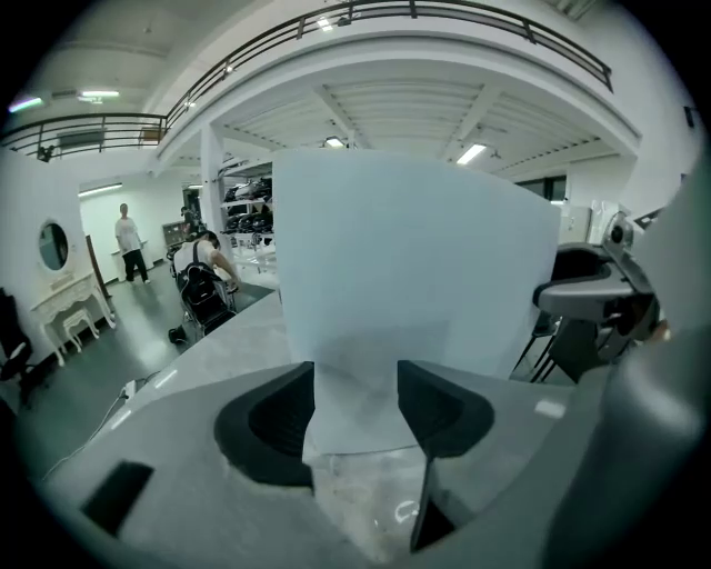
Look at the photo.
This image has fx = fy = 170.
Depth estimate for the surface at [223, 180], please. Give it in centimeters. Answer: 182.6 cm, roughly.
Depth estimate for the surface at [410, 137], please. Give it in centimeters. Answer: 278.8 cm, roughly.
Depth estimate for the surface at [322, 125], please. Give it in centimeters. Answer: 244.3 cm, roughly.
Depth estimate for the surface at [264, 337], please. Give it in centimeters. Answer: 39.5 cm, roughly.
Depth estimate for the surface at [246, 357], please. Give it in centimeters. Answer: 33.2 cm, roughly.
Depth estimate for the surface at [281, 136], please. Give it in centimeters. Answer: 277.0 cm, roughly.
